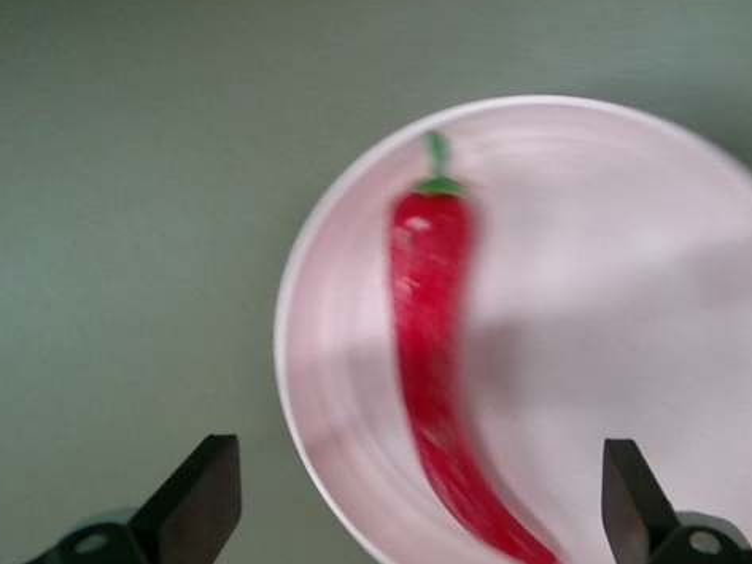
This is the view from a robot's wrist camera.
pointing at the plate at (654,305): required horizontal and vertical move
I need it in centimetres.

8.0 right, then 2.5 up

After going 3.4 cm forward, am I still short of the red chili at (431,218)? Yes or no?

yes

I'm the arm. In my wrist camera, how far is the red chili at (431,218) above or below where I'm pointing? I need it in centimetres.

5.6 up

